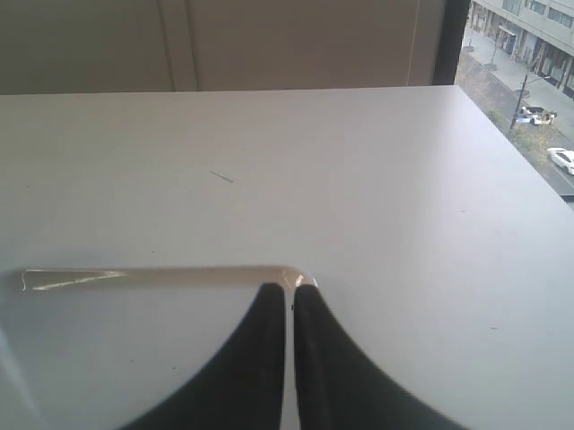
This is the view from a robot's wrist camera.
[request] Which is further off, the spot at pixel column 418, row 272 or the spot at pixel column 504, row 73?
[reply] spot at pixel column 504, row 73
[request] i need the depth for the spot at pixel column 49, row 338
[meters] Number only.
[reply] 0.319
[request] What depth would a depth sensor at the camera report for the spot at pixel column 377, row 222 (meters)? Number only.
[reply] 0.424
[request] Please verify whether the lens is less than 0.2 meters from the spot at pixel column 312, row 267. Answer yes or no.
[reply] No.
[request] Judging from the image, how far is the spot at pixel column 377, row 222 from the spot at pixel column 418, row 272 (meters)? Number only.
[reply] 0.073
[request] distance camera the spot at pixel column 559, row 205
[meters] Number only.
[reply] 0.441
